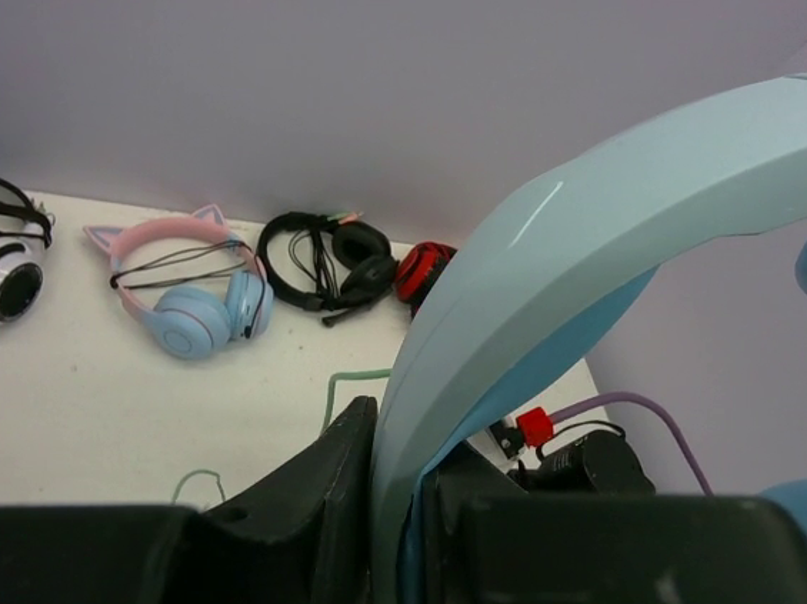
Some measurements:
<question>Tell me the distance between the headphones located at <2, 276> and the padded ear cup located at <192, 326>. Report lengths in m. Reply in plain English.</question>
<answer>The headphones located at <2, 276> and the padded ear cup located at <192, 326> are 0.175 metres apart.</answer>
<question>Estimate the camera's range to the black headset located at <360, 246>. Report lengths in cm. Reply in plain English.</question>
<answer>In this image, the depth of the black headset located at <360, 246> is roughly 81.9 centimetres.</answer>
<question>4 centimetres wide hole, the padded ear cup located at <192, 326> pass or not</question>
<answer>no</answer>
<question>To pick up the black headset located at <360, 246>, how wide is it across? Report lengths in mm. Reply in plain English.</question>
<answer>The span of the black headset located at <360, 246> from edge to edge is 188 millimetres.</answer>
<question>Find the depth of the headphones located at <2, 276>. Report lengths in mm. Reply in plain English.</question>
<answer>The headphones located at <2, 276> has a depth from the camera of 521 millimetres.</answer>
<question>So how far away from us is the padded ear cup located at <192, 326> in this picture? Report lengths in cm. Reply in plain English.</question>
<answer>Relative to the camera, the padded ear cup located at <192, 326> sits at a depth of 60.5 centimetres.</answer>
